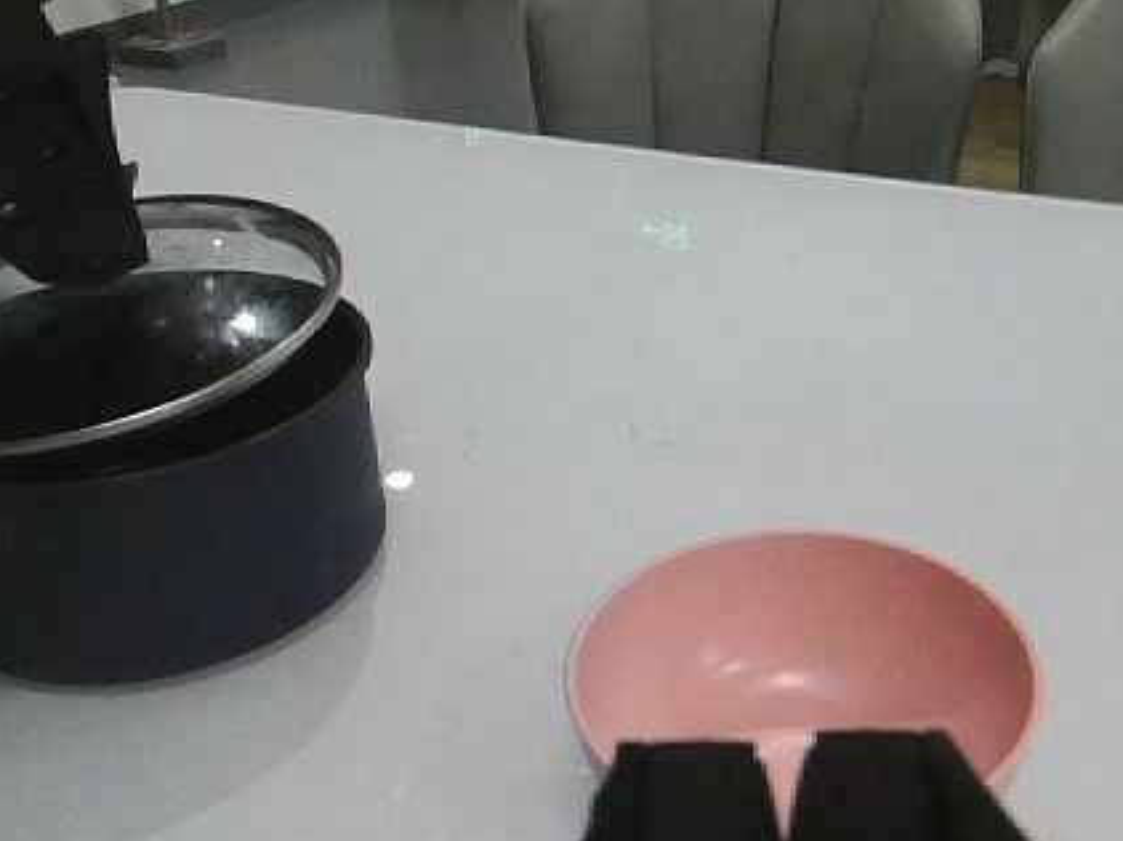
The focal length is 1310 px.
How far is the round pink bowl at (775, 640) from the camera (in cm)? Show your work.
Physical span: about 13.7 cm
Edge pixels: (570, 707), (1028, 639)
Span in the image = sqrt((1028 - 570)^2 + (707 - 639)^2) = 463 px
Depth = focal length * physical span / span in the image = 1310 * 13.7 / 463 = 38.8 cm
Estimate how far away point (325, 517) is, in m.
0.461
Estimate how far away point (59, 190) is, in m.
0.408
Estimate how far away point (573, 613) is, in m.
0.485
